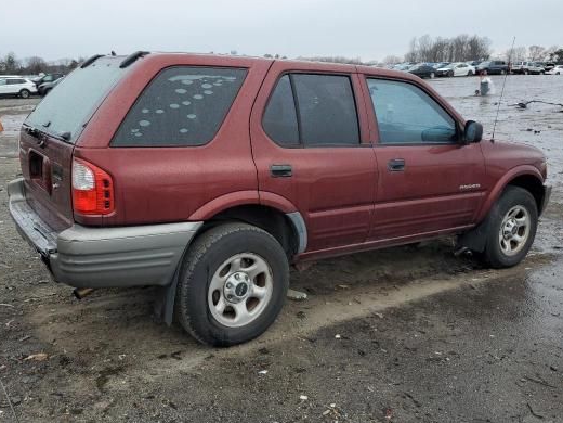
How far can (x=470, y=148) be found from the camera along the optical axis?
15.9 ft

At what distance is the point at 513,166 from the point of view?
5125 millimetres

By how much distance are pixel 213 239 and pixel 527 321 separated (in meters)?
2.43

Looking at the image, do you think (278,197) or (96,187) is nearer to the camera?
(96,187)

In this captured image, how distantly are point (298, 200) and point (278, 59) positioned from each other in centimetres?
98

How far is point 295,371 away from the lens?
11.2 ft

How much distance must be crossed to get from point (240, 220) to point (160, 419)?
1340mm

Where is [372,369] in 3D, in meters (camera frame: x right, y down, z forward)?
(0.55, 0.95, 3.47)

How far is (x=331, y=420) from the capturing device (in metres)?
2.95

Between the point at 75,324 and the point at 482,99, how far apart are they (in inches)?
1064

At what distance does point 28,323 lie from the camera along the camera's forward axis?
3932 mm

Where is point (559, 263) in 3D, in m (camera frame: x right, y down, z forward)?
(2.67, 0.49, 5.57)

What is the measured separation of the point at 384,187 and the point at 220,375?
183 cm

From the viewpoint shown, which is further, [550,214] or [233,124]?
[550,214]

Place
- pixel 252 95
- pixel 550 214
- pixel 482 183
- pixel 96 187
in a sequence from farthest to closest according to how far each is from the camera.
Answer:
pixel 550 214 → pixel 482 183 → pixel 252 95 → pixel 96 187

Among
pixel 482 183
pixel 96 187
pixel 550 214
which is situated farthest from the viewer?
pixel 550 214

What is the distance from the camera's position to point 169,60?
11.1 ft

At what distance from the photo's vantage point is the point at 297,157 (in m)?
3.76

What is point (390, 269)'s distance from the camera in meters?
5.28

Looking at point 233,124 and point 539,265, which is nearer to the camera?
point 233,124

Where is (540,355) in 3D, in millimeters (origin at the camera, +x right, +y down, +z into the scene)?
(1663, 920, 3720)

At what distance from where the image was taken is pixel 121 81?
3279 mm

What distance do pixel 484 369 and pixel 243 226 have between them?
5.61 ft
